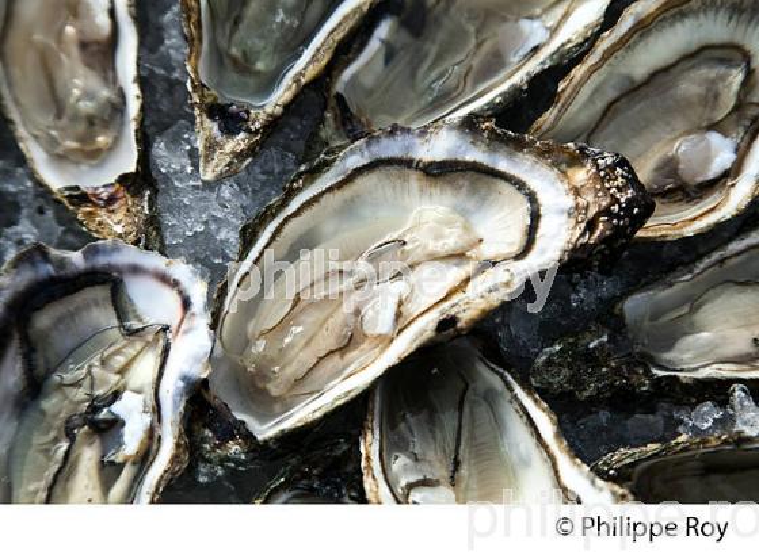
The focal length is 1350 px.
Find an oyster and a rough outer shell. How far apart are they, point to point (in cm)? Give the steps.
Oyster: pixel (403, 259), depth ≈ 29.9 cm
Rough outer shell: pixel (431, 153), depth ≈ 29.3 cm
Offset in the image plane ≈ 2.4 cm
Depth offset = 29.9 - 29.3 = 0.6 cm
Straight-line distance = sqrt(offset in the image plane^2 + depth offset^2) = sqrt(2.4^2 + 0.6^2) = 2.5 cm
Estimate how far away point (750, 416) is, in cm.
30.4
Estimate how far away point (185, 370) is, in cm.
28.3
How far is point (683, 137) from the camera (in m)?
0.322
